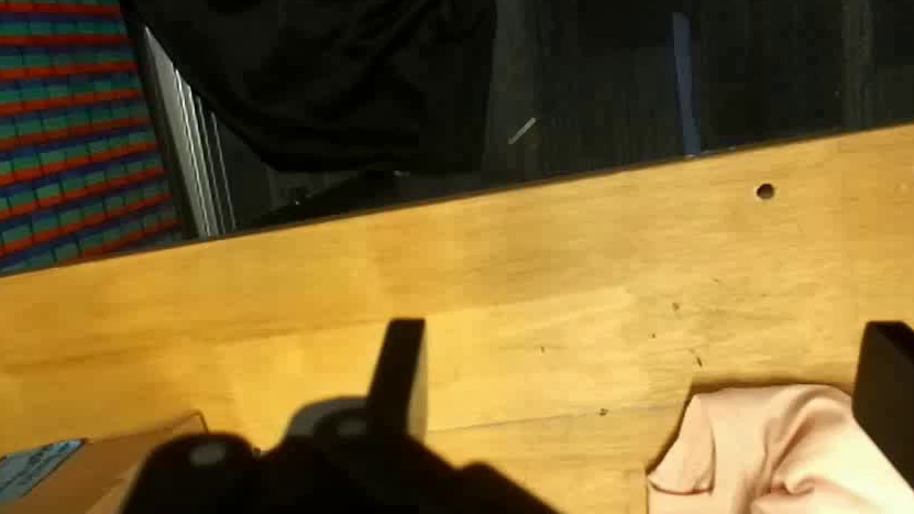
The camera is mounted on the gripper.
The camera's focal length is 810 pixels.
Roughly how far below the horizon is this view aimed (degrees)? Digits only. 70
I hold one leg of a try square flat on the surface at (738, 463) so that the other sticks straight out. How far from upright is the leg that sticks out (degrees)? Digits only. 10
